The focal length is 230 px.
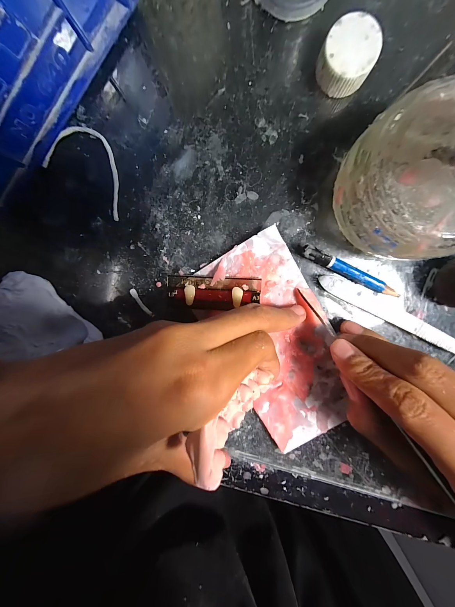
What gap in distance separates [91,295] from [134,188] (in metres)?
0.078

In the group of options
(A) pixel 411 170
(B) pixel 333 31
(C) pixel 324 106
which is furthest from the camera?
(C) pixel 324 106

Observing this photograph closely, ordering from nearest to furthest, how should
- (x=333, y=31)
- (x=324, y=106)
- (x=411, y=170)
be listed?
(x=411, y=170) < (x=333, y=31) < (x=324, y=106)

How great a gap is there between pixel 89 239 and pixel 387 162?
0.172 m

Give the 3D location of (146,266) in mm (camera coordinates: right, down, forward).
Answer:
(-56, -25, 155)

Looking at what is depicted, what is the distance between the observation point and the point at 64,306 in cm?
15.0

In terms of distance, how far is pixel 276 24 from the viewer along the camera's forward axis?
12.7 centimetres

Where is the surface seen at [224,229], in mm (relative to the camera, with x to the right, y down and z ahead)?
(-2, -48, 148)

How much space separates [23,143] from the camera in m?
0.134

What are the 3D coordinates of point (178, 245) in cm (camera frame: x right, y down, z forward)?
(-3.3, -3.9, 15.1)

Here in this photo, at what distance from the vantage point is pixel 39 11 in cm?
10.3

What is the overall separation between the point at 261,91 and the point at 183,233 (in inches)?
3.74

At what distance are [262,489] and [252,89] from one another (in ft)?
0.921

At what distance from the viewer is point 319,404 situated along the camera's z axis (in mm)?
163

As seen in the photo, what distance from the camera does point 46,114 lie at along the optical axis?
134mm

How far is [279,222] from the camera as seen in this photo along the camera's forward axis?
0.145 meters

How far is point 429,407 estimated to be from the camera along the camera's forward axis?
0.312 ft

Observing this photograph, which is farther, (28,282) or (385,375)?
(28,282)

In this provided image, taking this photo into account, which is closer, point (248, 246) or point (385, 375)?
point (385, 375)

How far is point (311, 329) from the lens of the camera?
0.504 feet

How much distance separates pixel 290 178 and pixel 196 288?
0.090 metres

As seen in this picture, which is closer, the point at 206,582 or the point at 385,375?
the point at 385,375

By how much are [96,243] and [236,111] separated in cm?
12.2
